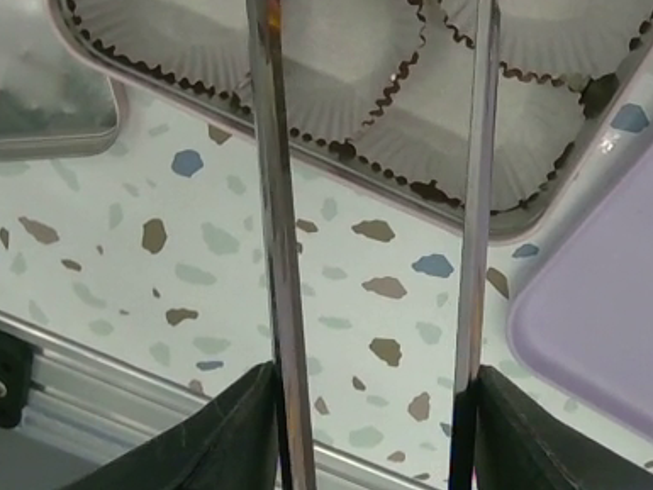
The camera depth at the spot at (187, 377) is 37.7 centimetres.
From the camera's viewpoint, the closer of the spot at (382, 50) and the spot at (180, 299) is the spot at (382, 50).
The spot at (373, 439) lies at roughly 37.0 centimetres from the camera.
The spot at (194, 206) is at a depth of 32.0 centimetres.
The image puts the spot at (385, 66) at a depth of 24.3 centimetres.
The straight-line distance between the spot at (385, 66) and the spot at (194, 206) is 12.2 centimetres.
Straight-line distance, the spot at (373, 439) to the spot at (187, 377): 11.1 centimetres.
